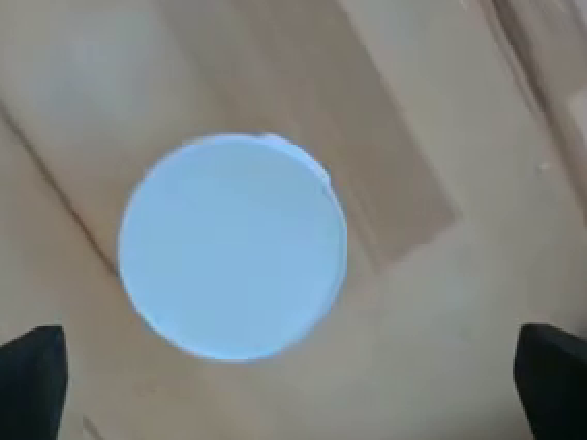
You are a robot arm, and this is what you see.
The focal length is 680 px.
depth of the white cap at pixel x=232, y=230 (millimetres) = 137
the white cap at pixel x=232, y=230 aperture needed (millimetres) = 46
